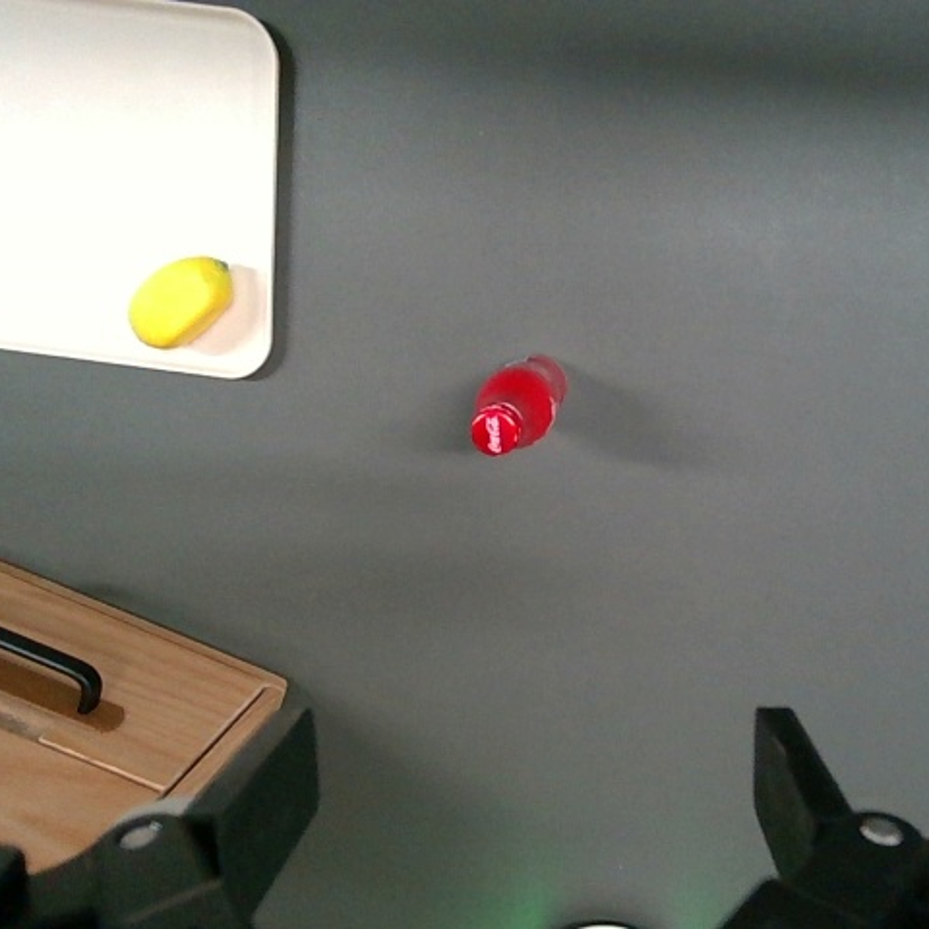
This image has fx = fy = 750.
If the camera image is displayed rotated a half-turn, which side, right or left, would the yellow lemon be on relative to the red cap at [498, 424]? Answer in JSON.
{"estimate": "right"}
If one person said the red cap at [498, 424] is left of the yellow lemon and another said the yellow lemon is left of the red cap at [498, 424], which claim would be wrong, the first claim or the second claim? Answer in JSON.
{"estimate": "the first claim"}
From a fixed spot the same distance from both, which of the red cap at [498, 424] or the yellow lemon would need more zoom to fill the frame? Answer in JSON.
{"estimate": "the red cap"}
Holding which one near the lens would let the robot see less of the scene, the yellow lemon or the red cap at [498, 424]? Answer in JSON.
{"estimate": "the yellow lemon"}
